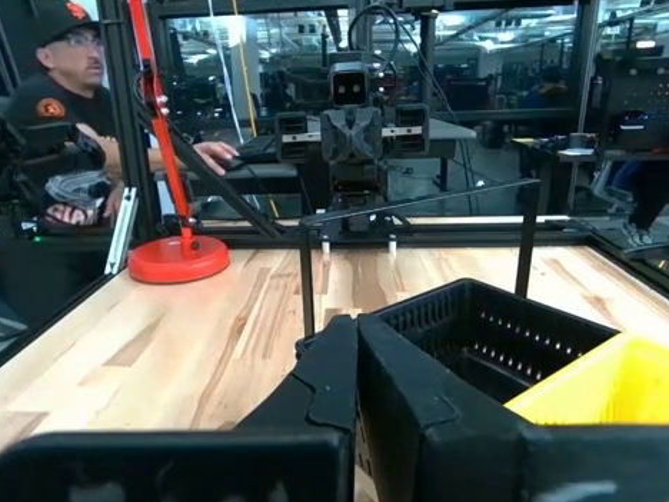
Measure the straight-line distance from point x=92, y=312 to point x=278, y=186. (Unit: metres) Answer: around 0.683 m
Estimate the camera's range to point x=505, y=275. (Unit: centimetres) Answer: around 66.0 cm
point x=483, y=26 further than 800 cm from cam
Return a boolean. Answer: false
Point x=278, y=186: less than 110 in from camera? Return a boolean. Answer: true
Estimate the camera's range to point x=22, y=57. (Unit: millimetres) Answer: around 2424 mm
